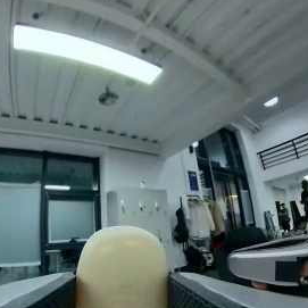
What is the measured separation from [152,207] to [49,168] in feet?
5.81

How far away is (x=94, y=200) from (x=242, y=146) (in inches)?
252.59

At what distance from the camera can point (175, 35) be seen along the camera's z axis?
4.790 feet

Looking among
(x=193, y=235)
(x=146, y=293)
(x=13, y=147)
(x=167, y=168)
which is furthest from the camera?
(x=167, y=168)

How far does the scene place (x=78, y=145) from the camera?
257.0 centimetres

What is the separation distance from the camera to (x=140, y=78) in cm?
151.6

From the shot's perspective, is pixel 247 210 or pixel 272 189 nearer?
pixel 247 210

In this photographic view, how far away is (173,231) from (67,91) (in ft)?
9.16

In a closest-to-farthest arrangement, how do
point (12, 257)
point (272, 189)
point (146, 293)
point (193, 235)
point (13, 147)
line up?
point (146, 293) → point (12, 257) → point (13, 147) → point (193, 235) → point (272, 189)

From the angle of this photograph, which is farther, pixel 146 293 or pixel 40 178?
pixel 40 178

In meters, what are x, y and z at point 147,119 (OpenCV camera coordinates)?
(-0.101, -0.541, 2.759)

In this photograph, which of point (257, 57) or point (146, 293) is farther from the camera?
point (257, 57)

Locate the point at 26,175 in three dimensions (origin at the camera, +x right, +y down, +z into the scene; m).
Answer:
(-1.924, 0.258, 2.163)

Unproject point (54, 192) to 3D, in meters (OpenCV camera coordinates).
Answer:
(-1.531, 0.554, 2.299)

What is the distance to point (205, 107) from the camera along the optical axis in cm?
262.9

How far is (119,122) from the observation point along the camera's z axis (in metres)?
2.70

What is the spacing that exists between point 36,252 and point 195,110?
3180 millimetres

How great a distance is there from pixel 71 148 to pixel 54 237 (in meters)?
1.46

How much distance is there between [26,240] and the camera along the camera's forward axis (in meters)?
1.77

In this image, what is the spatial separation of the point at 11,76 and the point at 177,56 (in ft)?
5.88

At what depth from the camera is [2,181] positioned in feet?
6.25

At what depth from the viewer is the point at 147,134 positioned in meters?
3.18

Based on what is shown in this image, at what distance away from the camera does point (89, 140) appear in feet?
8.65
